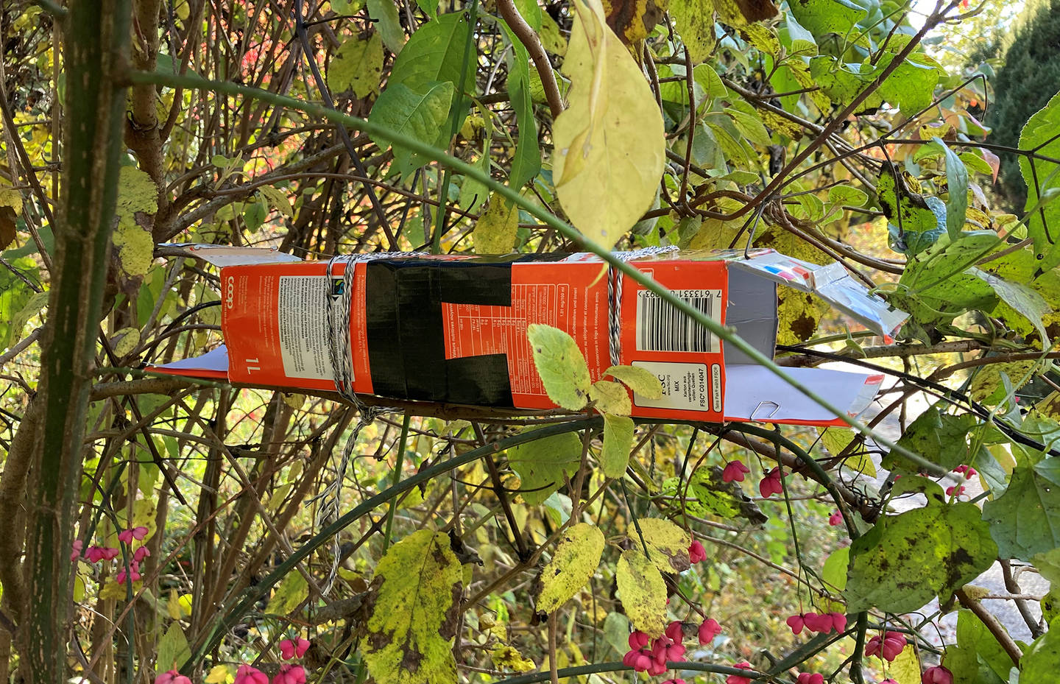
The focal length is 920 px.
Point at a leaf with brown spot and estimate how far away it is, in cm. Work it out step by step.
Position in the image: (918, 556)
Opposite edges: (843, 592), (988, 526)
Size in pixels = √((988 − 843)² + (592 − 526)²) = 159 px
Actual size ≈ 7.3 cm
Distance = focal length × actual size ÷ size in pixels = 920 × 7.3 ÷ 159 = 42.2 cm
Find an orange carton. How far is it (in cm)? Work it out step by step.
Position in the image: (490, 328)
Opposite edges: (166, 365), (893, 328)
Size in pixels = √((893 − 166)² + (365 − 328)²) = 728 px
Actual size ≈ 33.5 cm
Distance = focal length × actual size ÷ size in pixels = 920 × 33.5 ÷ 728 = 42.3 cm
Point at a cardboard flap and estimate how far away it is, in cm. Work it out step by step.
Position in the image: (828, 288)
Opposite edges: (732, 261), (905, 320)
Size in pixels = √((905 − 732)² + (320 − 261)²) = 183 px
Actual size ≈ 7.3 cm
Distance = focal length × actual size ÷ size in pixels = 920 × 7.3 ÷ 183 = 36.7 cm
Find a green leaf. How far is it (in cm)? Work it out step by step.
Position in the image: (522, 119)
Opposite edges: (507, 28), (525, 182)
Size in pixels = √((525 − 507)² + (182 − 28)²) = 155 px
Actual size ≈ 8.0 cm
Distance = focal length × actual size ÷ size in pixels = 920 × 8.0 ÷ 155 = 47.5 cm
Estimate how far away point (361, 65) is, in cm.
65.0
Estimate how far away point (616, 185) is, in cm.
24.8
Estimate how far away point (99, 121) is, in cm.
26.8
